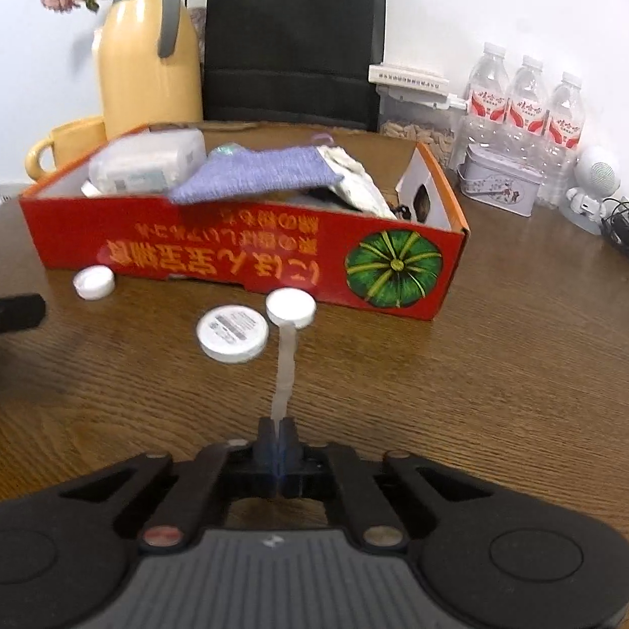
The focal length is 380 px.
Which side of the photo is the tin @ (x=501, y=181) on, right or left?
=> Right
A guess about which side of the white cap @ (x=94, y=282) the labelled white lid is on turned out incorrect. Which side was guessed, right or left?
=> Left
